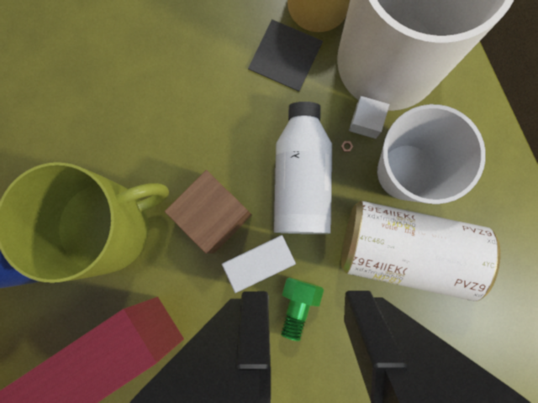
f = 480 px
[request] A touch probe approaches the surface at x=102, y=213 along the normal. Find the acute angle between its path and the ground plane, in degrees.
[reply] 90
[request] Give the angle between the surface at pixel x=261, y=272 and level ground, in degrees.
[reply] 0
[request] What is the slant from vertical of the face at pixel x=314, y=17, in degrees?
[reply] 3
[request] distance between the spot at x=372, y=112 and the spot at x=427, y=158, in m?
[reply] 0.07
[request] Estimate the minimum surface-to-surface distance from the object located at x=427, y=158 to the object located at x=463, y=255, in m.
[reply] 0.01
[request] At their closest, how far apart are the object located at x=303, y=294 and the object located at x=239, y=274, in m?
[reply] 0.01
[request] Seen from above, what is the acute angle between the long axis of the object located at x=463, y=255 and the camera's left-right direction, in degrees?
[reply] 12
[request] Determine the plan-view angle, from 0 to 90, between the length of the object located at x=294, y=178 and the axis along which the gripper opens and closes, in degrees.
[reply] 88
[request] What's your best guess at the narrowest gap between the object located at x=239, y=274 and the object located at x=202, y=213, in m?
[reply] 0.02
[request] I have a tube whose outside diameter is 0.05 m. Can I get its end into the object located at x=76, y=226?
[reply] yep
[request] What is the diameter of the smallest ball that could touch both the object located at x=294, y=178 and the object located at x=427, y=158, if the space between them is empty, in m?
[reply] 0.04
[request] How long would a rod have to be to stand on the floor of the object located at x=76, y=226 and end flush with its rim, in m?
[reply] 0.10
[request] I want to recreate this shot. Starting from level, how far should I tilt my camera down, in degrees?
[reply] 84
